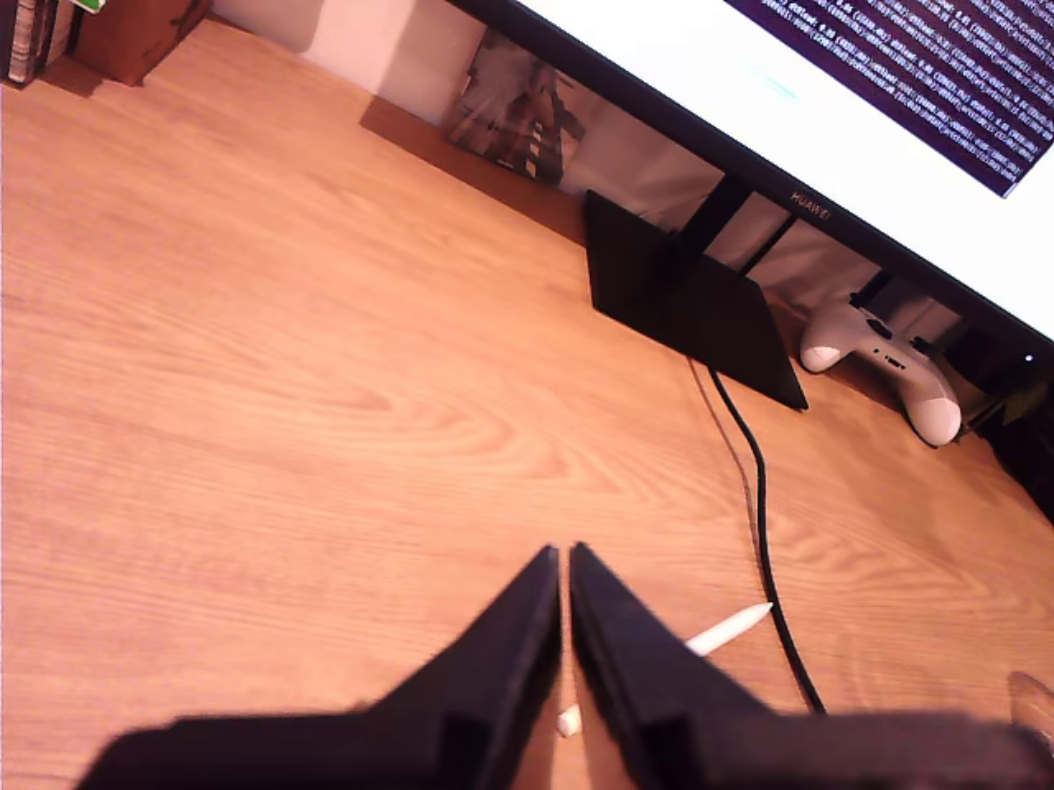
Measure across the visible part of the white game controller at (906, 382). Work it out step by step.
True size ≈ 15.1 cm
Edge pixels: (808, 323), (960, 416)
Size in pixels = √((960 − 808)² + (416 − 323)²) = 178 px
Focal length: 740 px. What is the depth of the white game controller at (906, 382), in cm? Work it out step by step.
Depth = focal length × true size / size in pixels = 740 × 15.1 / 178 = 62.8 cm
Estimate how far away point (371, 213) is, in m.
0.43
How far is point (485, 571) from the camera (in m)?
0.28
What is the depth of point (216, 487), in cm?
24.7
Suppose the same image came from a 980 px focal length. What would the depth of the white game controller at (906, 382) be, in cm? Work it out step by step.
Depth = focal length × true size / size in pixels = 980 × 15.1 / 178 = 83.1 cm
